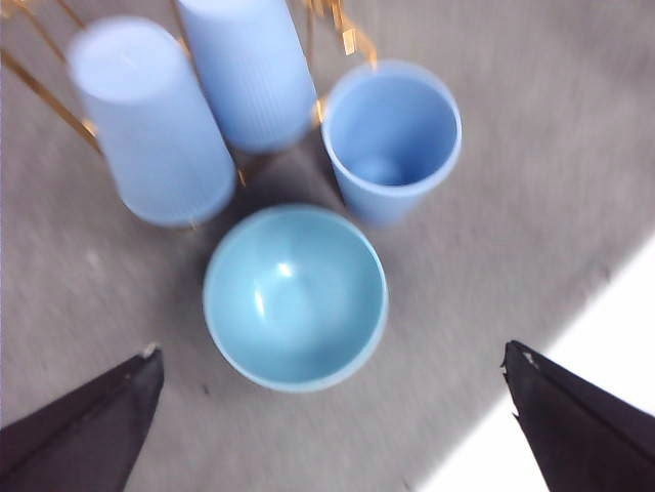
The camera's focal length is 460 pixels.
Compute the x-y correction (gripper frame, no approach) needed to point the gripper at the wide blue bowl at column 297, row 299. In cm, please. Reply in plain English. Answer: The in-plane displacement from the gripper axis to the wide blue bowl at column 297, row 299 amounts to 3.0 centimetres to the left and 9.3 centimetres down.
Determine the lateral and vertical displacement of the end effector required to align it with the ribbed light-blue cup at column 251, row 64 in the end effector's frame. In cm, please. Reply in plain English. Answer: I'd say 5.2 centimetres to the left and 7.6 centimetres up.
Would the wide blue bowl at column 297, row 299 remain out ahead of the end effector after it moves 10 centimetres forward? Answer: Yes
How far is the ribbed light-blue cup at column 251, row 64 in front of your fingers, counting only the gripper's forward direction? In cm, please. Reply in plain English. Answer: About 19.9 centimetres, forward only.
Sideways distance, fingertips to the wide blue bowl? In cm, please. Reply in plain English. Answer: 3.0 centimetres to the left, approximately.
